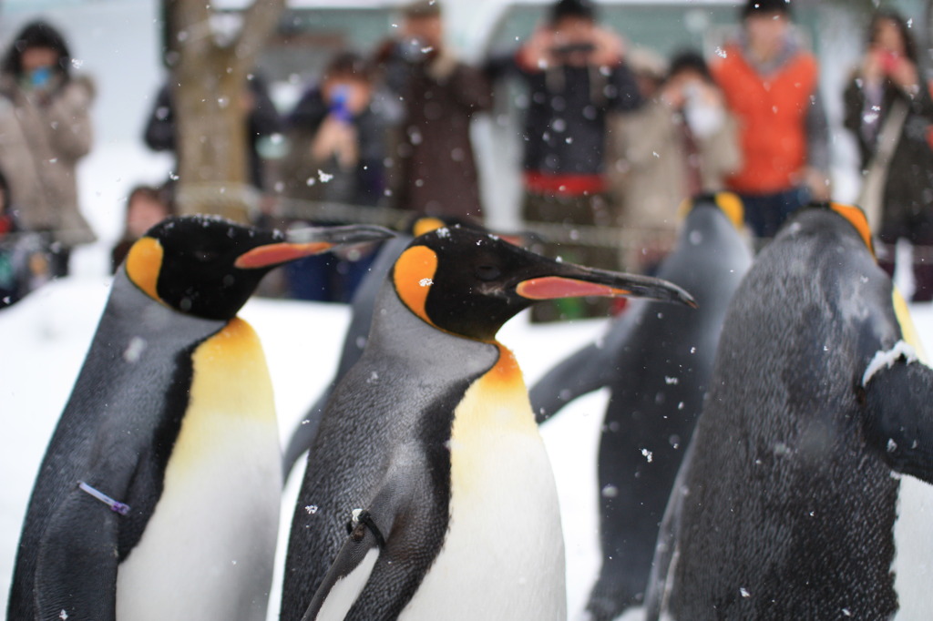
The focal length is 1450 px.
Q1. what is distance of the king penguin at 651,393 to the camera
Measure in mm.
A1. roughly 2384 mm

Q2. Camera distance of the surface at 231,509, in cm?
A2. roughly 181 cm

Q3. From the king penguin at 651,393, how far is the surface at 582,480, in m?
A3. roughly 0.19 m

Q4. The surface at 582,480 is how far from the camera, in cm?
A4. roughly 244 cm

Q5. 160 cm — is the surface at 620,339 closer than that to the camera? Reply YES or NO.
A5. NO

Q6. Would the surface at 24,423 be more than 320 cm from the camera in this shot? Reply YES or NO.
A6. NO

